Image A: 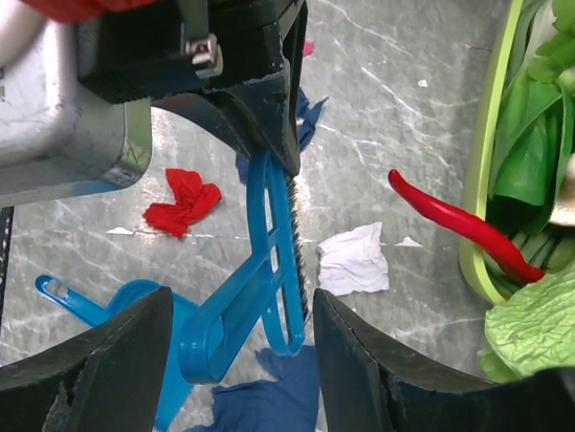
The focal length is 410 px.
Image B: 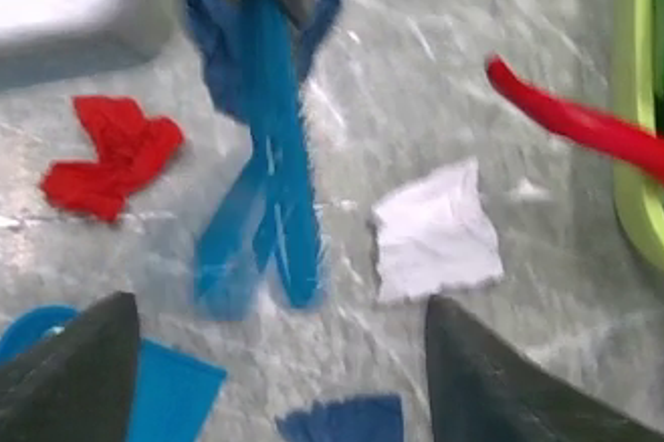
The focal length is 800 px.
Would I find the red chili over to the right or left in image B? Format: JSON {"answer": "right"}
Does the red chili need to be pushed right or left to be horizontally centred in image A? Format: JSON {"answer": "left"}
